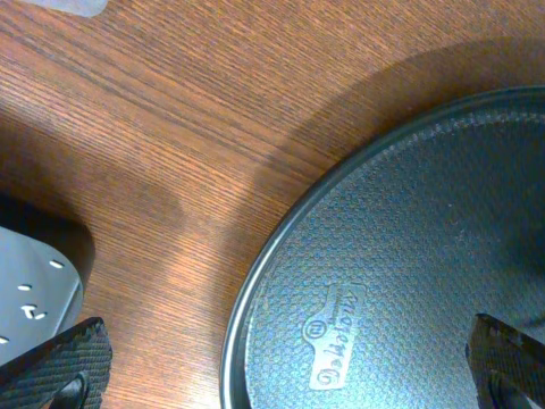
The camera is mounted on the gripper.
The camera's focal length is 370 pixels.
- Check: the spot at pixel column 223, row 220 nearer than 28 cm to camera?
- Yep
- Which sits further from the lens, the spot at pixel column 337, row 156 or the spot at pixel column 428, row 300?
- The spot at pixel column 428, row 300
- From the camera's point of view, is the spot at pixel column 269, row 132 more than 10 cm away?
- Yep
- How far is the spot at pixel column 137, row 116 from me, looking through this camera?
- 19.5 cm
- How much distance separates the camera from the spot at pixel column 377, row 102?
- 20.5 cm
- Camera distance of the spot at pixel column 367, row 69?
- 19.9 cm
